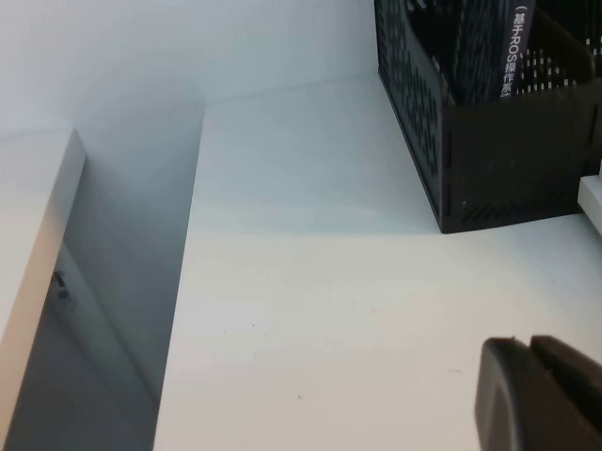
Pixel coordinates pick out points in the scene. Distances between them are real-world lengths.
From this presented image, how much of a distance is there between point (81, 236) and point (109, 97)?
185mm

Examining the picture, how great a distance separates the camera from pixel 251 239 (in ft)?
1.319

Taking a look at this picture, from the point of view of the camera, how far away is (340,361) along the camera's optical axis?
12.14 inches

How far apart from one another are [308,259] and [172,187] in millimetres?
306

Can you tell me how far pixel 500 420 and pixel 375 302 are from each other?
0.792 feet

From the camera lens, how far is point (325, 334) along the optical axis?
0.324m

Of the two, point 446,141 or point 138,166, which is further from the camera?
point 138,166

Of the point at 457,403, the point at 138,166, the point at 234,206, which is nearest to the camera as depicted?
the point at 457,403

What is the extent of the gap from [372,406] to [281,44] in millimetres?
377

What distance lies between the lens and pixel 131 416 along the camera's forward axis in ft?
2.564

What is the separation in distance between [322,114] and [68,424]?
21.90 inches

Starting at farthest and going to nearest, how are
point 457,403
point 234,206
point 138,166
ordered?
point 138,166 > point 234,206 > point 457,403

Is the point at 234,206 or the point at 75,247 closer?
the point at 234,206

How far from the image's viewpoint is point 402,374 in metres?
0.296

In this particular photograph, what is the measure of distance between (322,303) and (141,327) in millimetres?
492

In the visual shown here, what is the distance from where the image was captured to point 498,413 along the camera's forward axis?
9.9 centimetres

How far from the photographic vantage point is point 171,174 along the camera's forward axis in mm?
625

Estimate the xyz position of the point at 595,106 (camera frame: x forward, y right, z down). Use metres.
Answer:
(0.319, 0.166, -0.071)

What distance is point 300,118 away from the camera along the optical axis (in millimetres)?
526

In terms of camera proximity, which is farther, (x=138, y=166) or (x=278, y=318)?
(x=138, y=166)

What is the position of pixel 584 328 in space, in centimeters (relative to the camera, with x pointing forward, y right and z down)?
(30.0, 15.0, 5.0)

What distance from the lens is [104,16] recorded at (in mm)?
516

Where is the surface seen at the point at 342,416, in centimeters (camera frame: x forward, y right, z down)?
(28.2, 2.2, 9.1)
